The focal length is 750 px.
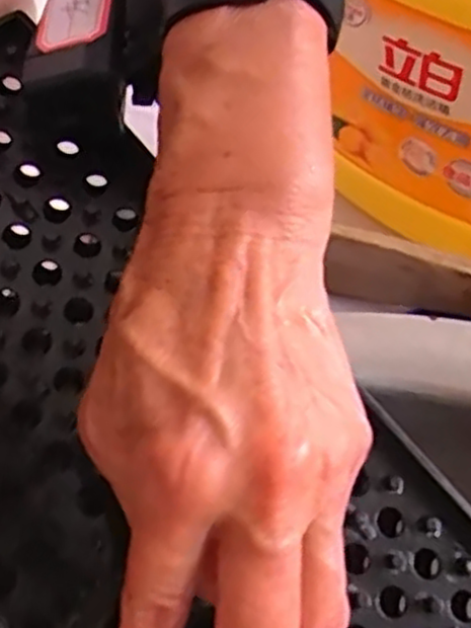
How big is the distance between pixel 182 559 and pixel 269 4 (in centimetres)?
14.4

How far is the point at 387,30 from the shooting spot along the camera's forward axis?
0.35 meters

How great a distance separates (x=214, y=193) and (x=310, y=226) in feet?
0.09

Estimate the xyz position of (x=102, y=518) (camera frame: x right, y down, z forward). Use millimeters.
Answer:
(-39, 59, 220)

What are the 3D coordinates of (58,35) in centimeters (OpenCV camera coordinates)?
(-5.4, -8.5, 22.5)

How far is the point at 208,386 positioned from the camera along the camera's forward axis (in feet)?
0.57

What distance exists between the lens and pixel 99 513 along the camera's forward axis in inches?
8.70

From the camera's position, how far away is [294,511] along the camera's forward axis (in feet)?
0.57

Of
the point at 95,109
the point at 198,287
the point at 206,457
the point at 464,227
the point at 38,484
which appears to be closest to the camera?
the point at 206,457

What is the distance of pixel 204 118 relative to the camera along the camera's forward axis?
19.6 cm

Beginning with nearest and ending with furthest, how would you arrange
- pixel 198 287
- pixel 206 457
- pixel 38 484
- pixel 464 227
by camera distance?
pixel 206 457 → pixel 198 287 → pixel 38 484 → pixel 464 227

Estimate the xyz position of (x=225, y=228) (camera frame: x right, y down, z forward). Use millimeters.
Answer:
(-3, -22, 195)

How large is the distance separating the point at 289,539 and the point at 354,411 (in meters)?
0.04

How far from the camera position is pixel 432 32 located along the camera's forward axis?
1.090 feet

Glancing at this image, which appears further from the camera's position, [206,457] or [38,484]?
[38,484]

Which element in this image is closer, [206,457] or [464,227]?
[206,457]

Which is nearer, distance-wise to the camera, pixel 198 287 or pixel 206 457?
pixel 206 457

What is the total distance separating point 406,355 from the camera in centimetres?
26.5

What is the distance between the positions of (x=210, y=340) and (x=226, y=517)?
0.04 m

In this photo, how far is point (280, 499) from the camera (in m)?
0.17

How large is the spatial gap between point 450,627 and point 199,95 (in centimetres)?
17.2

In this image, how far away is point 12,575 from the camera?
0.688ft
